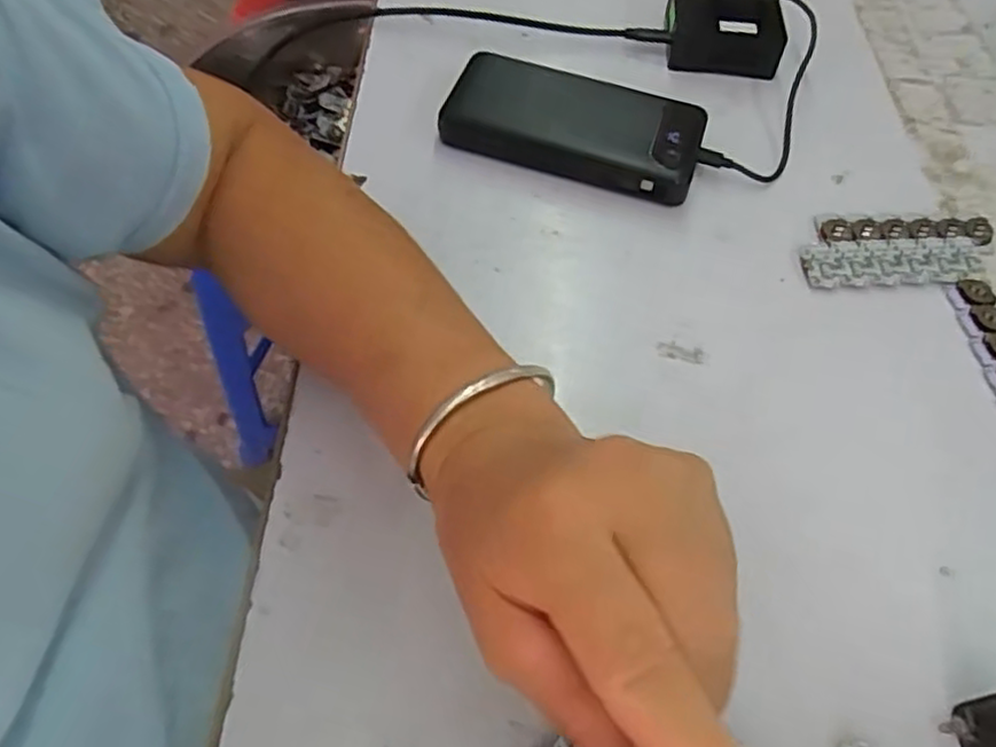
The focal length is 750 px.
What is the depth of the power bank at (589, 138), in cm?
47.0
